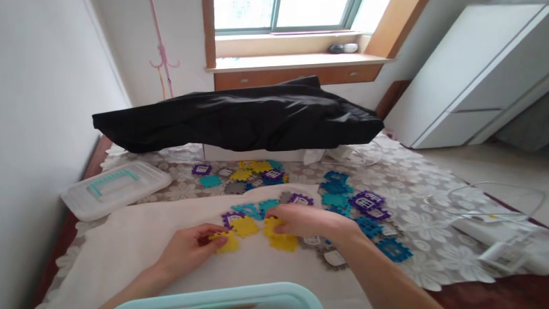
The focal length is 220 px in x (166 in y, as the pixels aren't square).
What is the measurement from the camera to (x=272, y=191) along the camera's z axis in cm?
53.9

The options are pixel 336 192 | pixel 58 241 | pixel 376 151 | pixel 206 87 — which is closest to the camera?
pixel 58 241

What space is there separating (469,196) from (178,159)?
0.78 m

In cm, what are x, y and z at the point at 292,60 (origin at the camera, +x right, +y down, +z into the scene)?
(11.5, -99.0, 207.5)

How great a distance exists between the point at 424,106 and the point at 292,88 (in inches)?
81.64

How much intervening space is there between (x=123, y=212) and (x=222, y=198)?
0.23m

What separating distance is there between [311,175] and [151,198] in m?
0.43

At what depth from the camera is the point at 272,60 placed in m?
2.03

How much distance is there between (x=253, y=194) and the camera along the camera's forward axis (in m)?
0.52

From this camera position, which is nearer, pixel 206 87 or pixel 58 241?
pixel 58 241

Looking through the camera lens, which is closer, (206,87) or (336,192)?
(336,192)

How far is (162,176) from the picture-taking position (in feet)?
1.73

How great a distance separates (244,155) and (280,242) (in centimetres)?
35.4

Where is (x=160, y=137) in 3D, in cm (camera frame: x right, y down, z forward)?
(-29.2, -6.0, 53.6)

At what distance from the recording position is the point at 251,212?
47.5 cm

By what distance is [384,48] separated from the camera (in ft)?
7.65

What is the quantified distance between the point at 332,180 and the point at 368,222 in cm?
16.6

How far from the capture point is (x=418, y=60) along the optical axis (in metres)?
2.33

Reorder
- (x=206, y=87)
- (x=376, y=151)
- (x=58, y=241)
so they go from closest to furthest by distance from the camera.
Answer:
(x=58, y=241)
(x=376, y=151)
(x=206, y=87)

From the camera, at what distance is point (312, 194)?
0.56m

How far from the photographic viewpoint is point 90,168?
1.794 ft

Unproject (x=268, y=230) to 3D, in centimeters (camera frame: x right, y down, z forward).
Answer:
(-1.0, 19.7, 41.7)
